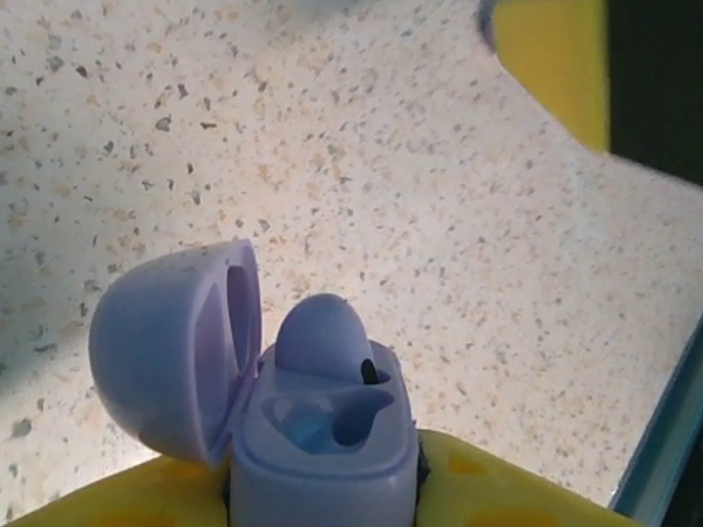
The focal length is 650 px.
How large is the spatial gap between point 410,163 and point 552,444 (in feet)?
0.433

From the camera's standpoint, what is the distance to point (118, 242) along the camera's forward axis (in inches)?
5.38

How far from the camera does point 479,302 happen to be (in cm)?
23.1

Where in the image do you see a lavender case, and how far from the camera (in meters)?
[322, 501], 0.062 meters

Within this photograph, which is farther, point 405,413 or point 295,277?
point 295,277

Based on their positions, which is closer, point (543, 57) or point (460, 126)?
point (543, 57)

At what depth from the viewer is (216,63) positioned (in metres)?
0.156

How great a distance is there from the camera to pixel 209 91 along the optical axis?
15.4cm

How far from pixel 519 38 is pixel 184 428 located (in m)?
0.114

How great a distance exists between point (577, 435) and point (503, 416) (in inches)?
2.24

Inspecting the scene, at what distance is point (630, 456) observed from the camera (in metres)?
0.313

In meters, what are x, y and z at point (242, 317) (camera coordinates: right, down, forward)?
(-0.015, 0.007, 0.089)

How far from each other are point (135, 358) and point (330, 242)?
0.119 metres

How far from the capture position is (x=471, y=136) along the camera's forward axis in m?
0.231

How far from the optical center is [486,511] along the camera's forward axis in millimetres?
70

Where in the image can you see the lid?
[173,353]

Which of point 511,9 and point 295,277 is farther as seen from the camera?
point 295,277

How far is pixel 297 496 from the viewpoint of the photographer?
6.2cm

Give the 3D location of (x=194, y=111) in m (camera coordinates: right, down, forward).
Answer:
(-0.037, -0.036, 0.151)
